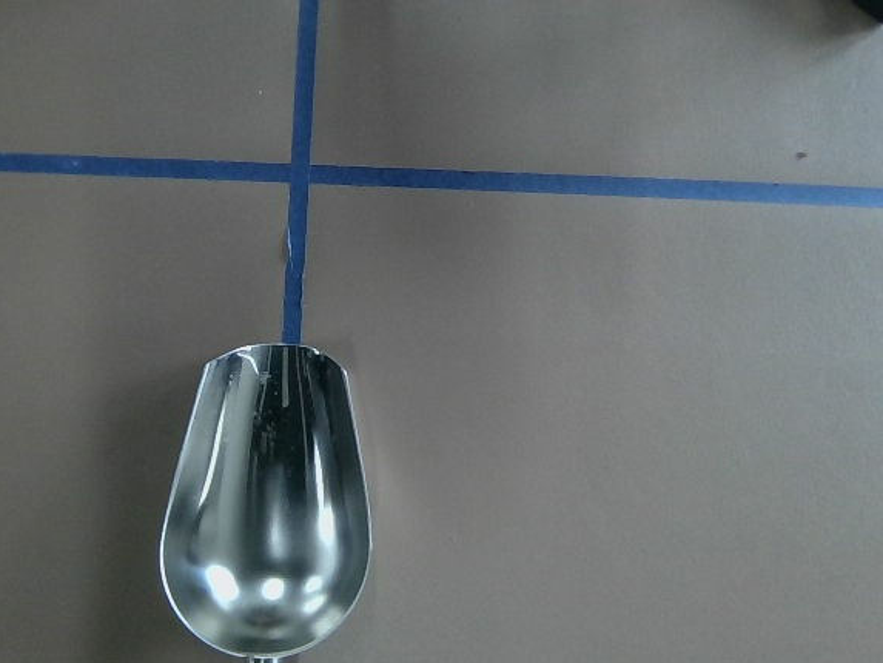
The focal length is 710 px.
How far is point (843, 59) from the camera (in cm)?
37.4
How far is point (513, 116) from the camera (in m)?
0.375
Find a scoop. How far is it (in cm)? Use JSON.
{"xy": [264, 540], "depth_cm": 34.2}
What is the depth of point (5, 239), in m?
0.377
